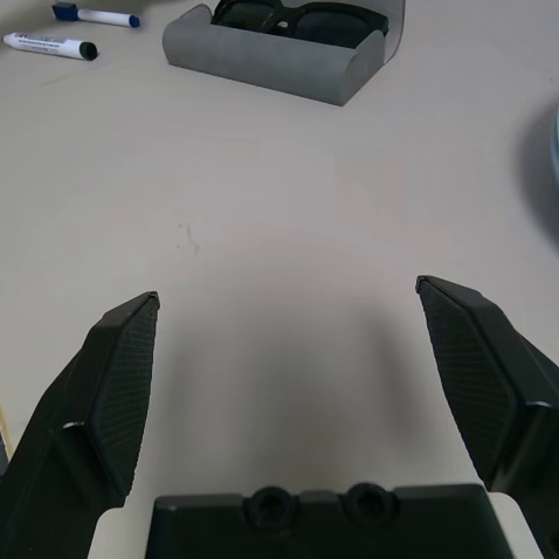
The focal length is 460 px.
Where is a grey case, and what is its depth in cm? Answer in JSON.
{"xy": [323, 73], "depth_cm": 28.6}
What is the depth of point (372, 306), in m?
0.202
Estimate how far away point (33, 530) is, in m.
0.068
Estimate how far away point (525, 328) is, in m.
0.187
